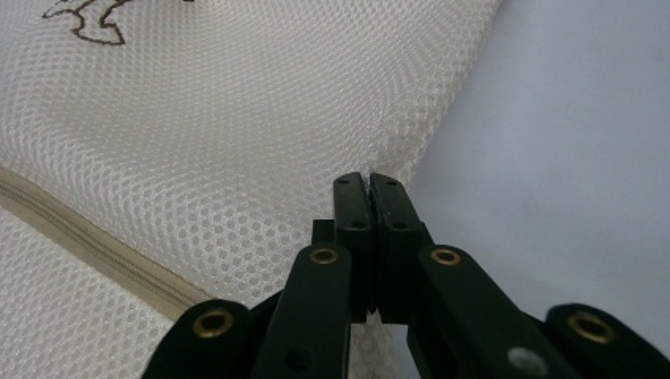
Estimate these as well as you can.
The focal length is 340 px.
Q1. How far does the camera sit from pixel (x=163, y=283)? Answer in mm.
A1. roughly 120 millimetres

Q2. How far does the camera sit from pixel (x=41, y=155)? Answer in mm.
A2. roughly 163 millimetres

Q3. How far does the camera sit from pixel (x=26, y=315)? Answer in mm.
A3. roughly 128 millimetres

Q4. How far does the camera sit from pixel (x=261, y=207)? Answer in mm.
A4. roughly 127 millimetres

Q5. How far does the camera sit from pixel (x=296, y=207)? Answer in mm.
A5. roughly 129 millimetres

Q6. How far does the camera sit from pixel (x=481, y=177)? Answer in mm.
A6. roughly 148 millimetres

